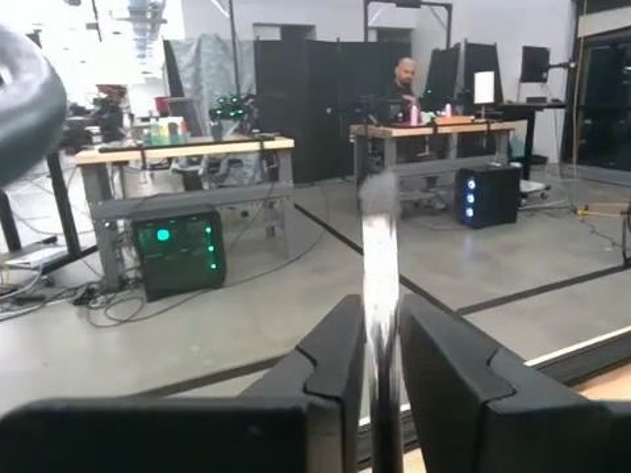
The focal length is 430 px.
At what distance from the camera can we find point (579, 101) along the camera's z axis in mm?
4638

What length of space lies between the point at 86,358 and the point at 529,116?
12.645ft

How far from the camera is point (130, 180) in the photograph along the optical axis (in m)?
2.848

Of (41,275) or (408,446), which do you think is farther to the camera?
(41,275)

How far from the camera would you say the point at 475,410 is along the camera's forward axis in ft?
0.196

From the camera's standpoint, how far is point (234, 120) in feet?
10.071

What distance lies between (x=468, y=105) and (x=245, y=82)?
90.37 inches

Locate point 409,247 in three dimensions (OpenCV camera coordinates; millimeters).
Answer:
(724, 86, 3218)

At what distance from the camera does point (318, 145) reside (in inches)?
193.61

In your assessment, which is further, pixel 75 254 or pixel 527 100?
pixel 527 100

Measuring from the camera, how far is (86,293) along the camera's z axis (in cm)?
268.8

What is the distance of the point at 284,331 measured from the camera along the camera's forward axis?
217.8 cm

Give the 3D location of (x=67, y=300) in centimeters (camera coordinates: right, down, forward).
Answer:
(-149.4, 38.8, 268.8)

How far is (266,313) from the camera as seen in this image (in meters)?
2.378

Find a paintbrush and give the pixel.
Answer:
[379, 284]

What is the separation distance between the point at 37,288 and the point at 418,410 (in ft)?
10.749

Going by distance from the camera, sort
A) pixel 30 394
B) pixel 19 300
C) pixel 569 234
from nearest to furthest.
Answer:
pixel 30 394 < pixel 19 300 < pixel 569 234

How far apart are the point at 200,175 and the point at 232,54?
1.657 meters
